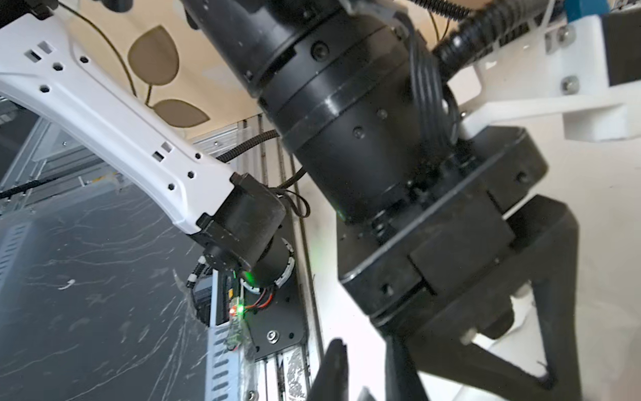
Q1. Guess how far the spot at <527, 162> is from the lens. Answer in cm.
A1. roughly 8.8 cm

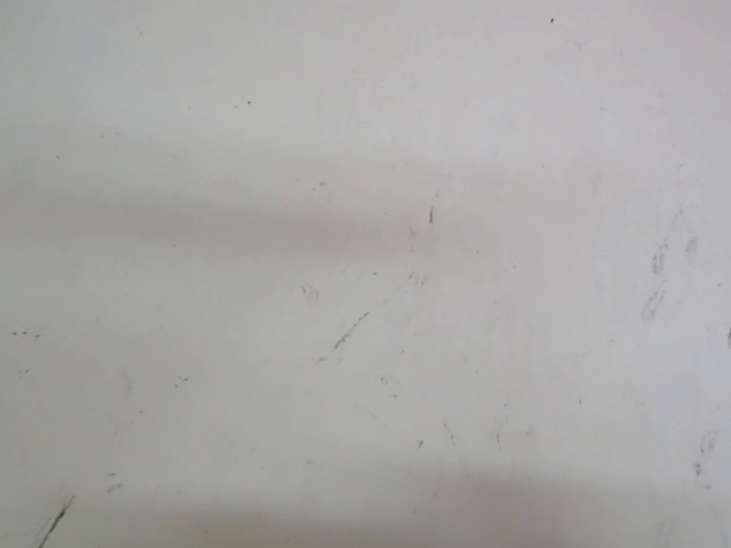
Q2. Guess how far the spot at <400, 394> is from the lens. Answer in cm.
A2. roughly 16.8 cm

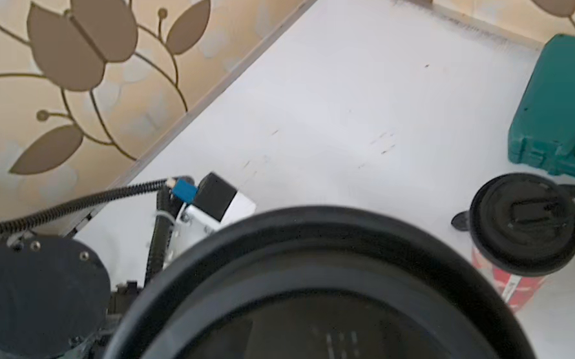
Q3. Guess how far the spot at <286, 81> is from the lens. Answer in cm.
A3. roughly 76.5 cm

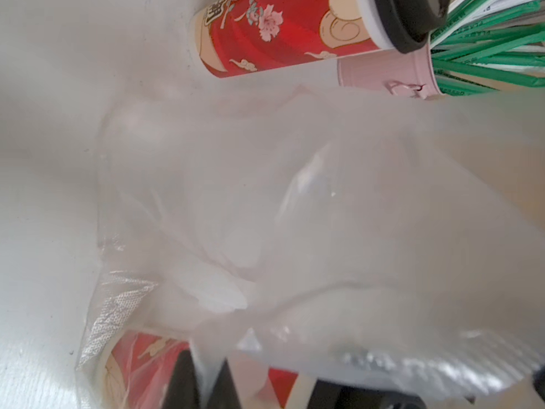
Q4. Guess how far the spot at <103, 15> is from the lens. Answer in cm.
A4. roughly 23.5 cm

